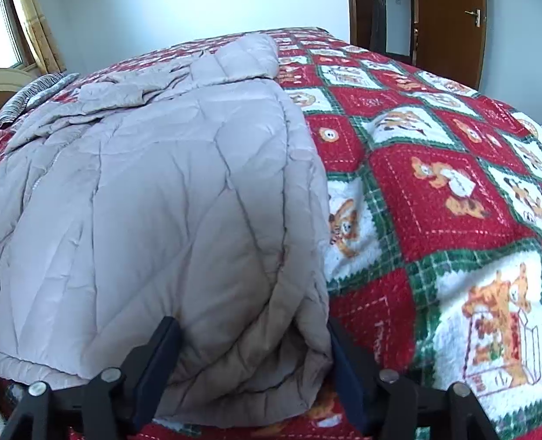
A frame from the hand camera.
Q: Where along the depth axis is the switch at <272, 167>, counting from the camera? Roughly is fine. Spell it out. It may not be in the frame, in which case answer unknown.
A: unknown
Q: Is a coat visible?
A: yes
